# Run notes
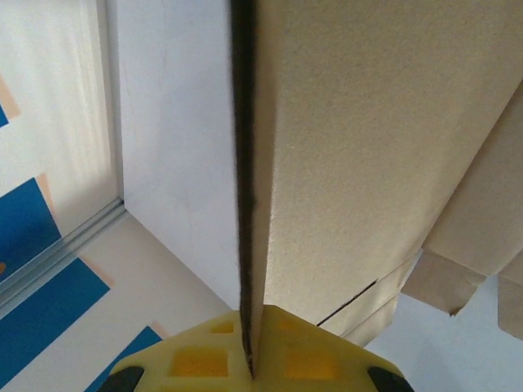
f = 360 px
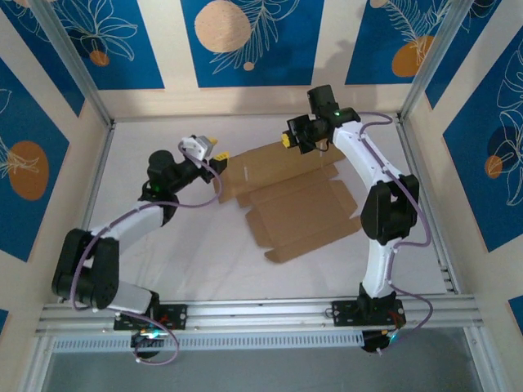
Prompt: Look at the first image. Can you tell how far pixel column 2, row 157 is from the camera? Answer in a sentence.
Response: The distance between the camera and pixel column 2, row 157 comes out to 16.8 inches.

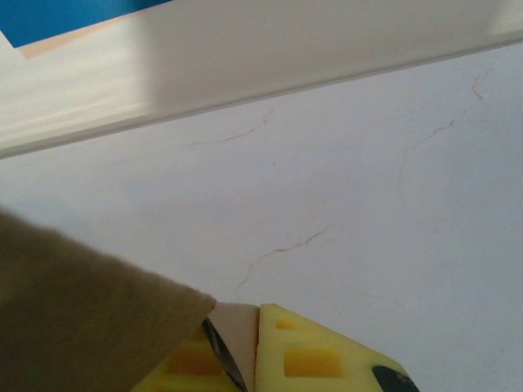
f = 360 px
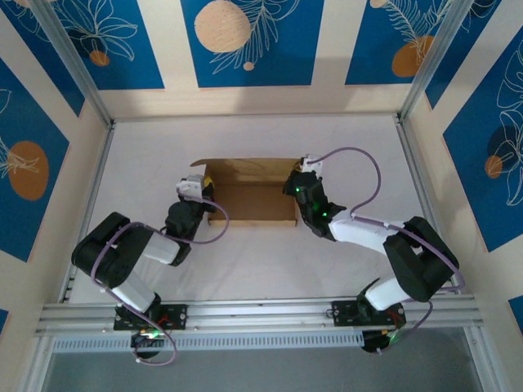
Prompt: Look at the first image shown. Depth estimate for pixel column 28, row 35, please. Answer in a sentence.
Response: The estimated depth of pixel column 28, row 35 from the camera is 13.4 inches.

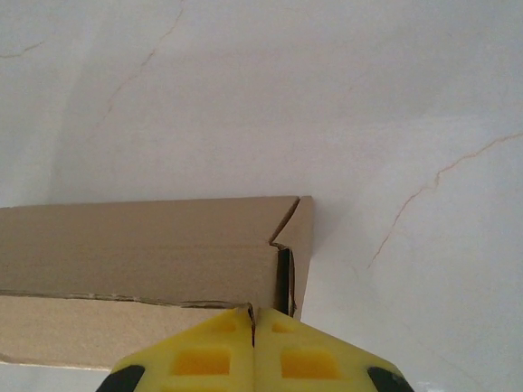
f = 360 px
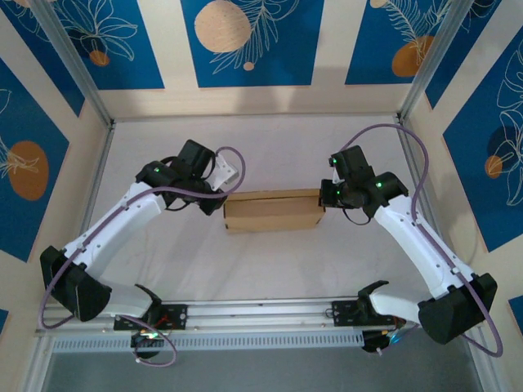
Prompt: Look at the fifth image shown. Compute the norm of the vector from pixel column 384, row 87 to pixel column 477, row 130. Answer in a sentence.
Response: Pixel column 477, row 130 lies at a distance from pixel column 384, row 87 of about 2.9 inches.

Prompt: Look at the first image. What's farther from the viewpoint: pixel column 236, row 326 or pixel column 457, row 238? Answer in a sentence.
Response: Comparing how far pixel column 236, row 326 and pixel column 457, row 238 are from the camera, the farther is pixel column 457, row 238.

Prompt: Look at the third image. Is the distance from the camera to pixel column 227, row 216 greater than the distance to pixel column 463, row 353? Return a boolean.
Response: true

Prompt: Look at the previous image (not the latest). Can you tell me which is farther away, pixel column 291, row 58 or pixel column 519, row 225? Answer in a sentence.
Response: Seen from the camera, of pixel column 291, row 58 and pixel column 519, row 225 the further one is pixel column 291, row 58.

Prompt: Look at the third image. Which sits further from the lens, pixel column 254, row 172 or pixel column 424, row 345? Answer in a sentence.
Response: Comparing pixel column 424, row 345 with pixel column 254, row 172, the object at greater depth is pixel column 254, row 172.

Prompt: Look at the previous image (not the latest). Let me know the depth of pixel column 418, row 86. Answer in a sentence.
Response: Pixel column 418, row 86 has a depth from the camera of 10.7 inches.

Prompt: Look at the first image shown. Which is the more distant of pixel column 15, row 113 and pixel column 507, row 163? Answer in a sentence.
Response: Between pixel column 15, row 113 and pixel column 507, row 163, the more distant from the lens is pixel column 15, row 113.

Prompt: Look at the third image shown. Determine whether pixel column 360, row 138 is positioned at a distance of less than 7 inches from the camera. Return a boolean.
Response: false

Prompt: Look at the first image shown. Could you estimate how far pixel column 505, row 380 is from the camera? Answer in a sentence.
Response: Seen from the camera, pixel column 505, row 380 lies at a depth of 13.5 inches.

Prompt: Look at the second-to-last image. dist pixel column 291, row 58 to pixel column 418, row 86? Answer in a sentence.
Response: The 3D distance between pixel column 291, row 58 and pixel column 418, row 86 comes to 4.0 inches.

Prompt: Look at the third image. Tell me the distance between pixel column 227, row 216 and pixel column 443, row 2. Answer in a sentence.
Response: A straight line from pixel column 227, row 216 to pixel column 443, row 2 would be 13.3 inches long.

